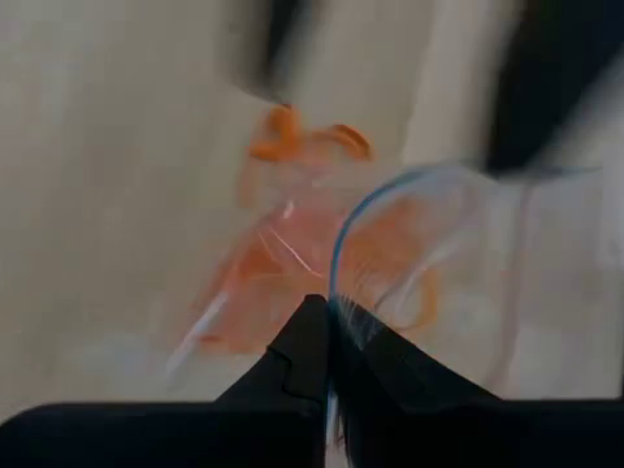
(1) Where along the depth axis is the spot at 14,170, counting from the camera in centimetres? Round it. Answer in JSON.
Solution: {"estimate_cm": 22}
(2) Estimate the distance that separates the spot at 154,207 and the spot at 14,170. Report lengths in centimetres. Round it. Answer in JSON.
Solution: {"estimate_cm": 8}
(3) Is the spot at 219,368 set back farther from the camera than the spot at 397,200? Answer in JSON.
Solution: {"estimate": false}
